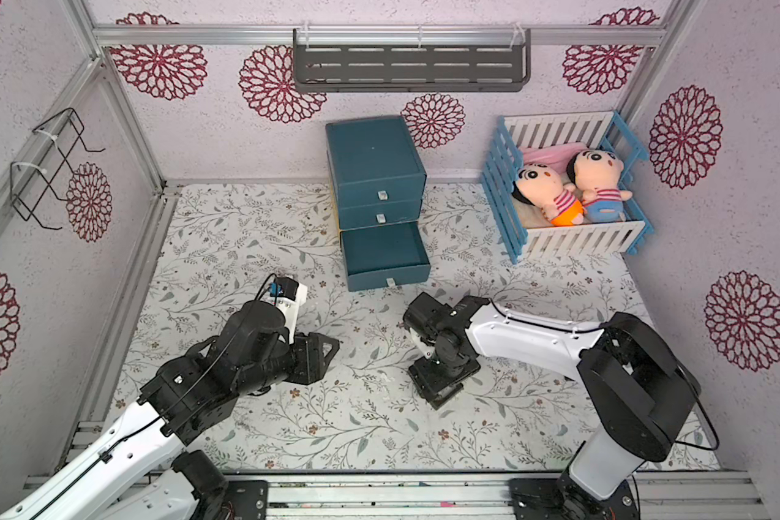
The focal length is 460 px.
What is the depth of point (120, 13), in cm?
93.1
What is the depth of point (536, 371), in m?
0.906
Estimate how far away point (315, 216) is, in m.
1.168
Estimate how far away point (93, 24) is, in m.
0.931
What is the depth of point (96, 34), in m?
0.938
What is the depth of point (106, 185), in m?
1.043
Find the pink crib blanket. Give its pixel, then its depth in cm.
(559, 155), 114.8 cm
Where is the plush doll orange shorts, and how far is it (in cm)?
(560, 202), 104.2 cm
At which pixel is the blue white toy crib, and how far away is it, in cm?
(559, 183), 104.9 cm
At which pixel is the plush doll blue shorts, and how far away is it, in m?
(595, 173), 1.042 m
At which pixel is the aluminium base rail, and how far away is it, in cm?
(709, 502), 77.3 cm
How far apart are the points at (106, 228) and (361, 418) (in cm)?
70.8
